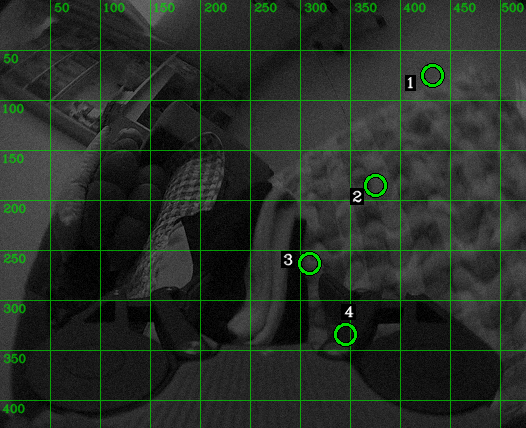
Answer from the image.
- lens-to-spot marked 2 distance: 17.8 cm
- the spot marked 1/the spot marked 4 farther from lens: The spot marked 1
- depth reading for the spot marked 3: 18.7 cm
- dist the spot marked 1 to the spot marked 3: 93.5 cm
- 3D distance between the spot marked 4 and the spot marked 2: 14.5 cm
